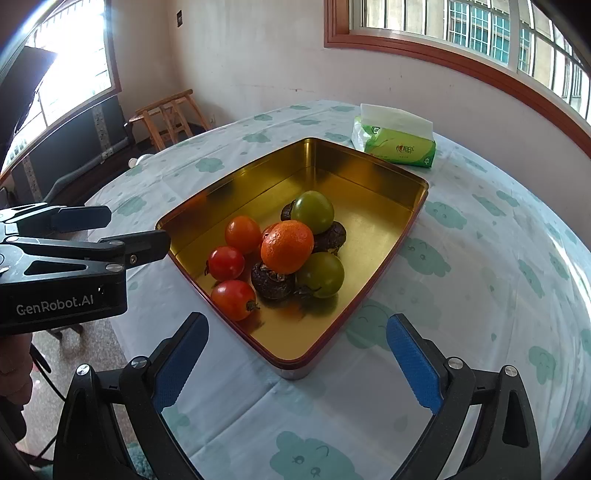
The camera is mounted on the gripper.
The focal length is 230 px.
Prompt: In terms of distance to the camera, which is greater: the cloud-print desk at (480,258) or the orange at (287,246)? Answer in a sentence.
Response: Of the pair the cloud-print desk at (480,258) and the orange at (287,246), the one farther out is the cloud-print desk.

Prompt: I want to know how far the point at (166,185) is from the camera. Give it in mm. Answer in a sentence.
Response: Measured from the camera, the point at (166,185) is 313 mm away.

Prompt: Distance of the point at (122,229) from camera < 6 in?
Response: No

